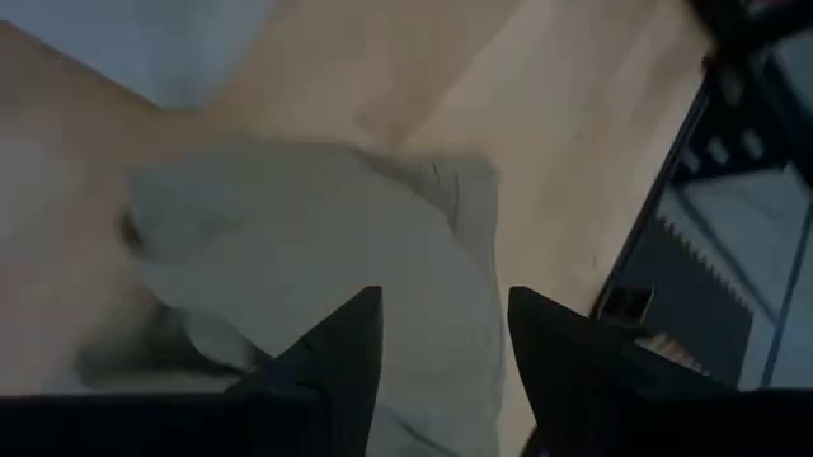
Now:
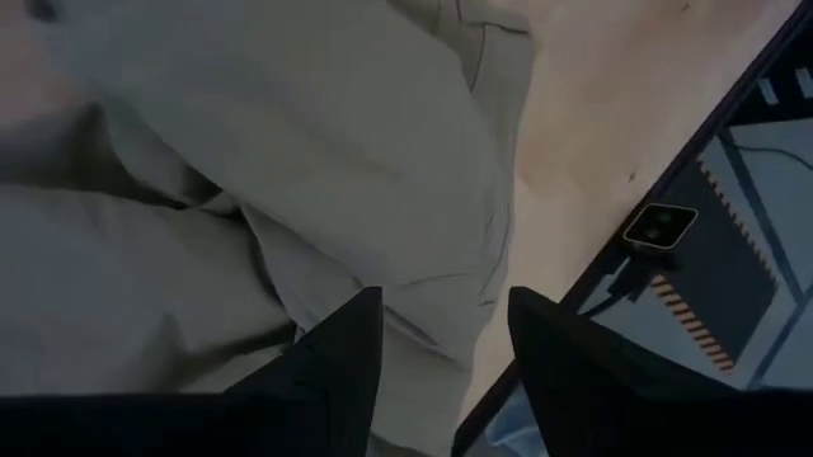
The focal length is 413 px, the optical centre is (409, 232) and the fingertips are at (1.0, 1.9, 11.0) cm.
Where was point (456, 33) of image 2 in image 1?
[437, 188]
